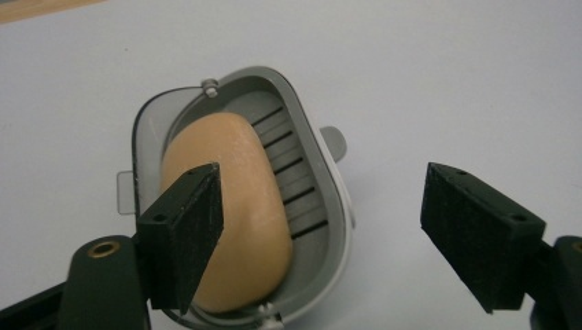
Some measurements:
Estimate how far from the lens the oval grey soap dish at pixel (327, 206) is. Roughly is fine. 13 centimeters
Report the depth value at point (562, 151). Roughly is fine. 21 centimeters
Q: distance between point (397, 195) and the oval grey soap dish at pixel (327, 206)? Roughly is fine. 7 centimeters
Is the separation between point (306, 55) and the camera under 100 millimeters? no
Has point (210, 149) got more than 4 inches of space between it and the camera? yes
